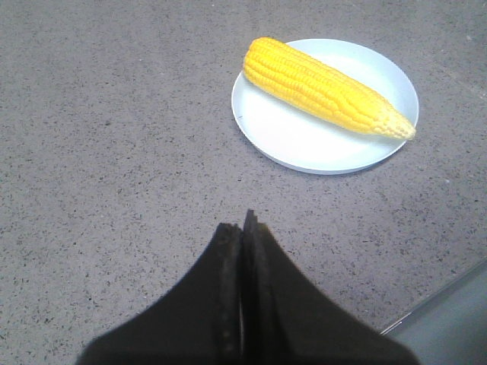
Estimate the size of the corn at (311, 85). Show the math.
True size ≈ 17.9 cm
Edge pixels: (246, 53), (413, 136)
Size in pixels = √((413 - 246)² + (136 - 53)²) = 186 px
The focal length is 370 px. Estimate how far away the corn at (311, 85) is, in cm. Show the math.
Depth = focal length × true size / size in pixels = 370 × 17.9 / 186 = 35.6 cm
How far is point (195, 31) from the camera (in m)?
0.482
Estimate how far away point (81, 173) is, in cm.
35.8
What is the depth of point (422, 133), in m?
0.366
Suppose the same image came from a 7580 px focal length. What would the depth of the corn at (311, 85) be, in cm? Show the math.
Depth = focal length × true size / size in pixels = 7580 × 17.9 / 186 = 729.5 cm
